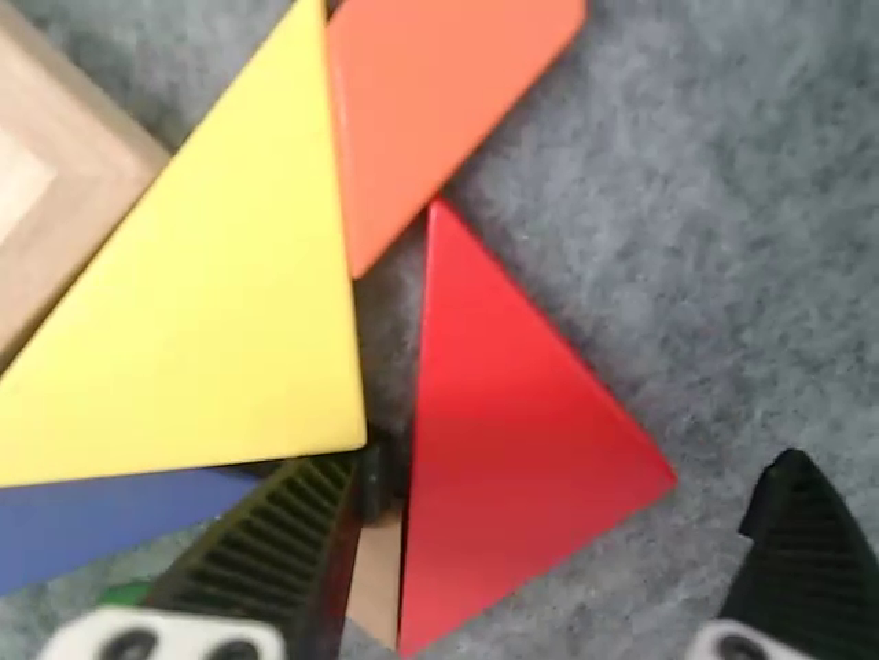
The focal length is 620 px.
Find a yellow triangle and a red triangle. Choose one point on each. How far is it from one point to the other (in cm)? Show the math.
Yellow triangle: at (221, 316), depth ~ 9.8 cm
Red triangle: at (508, 414), depth ~ 10.9 cm
Offset in the image plane ~ 5.0 cm
Depth offset = 10.9 - 9.8 = 1.1 cm
Straight-line distance = sqrt(offset in the image plane**2 + depth offset**2) = sqrt(5.0**2 + 1.1**2) = 5.1 cm
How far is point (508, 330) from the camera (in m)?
0.103
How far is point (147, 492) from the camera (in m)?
0.112
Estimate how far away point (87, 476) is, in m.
0.105
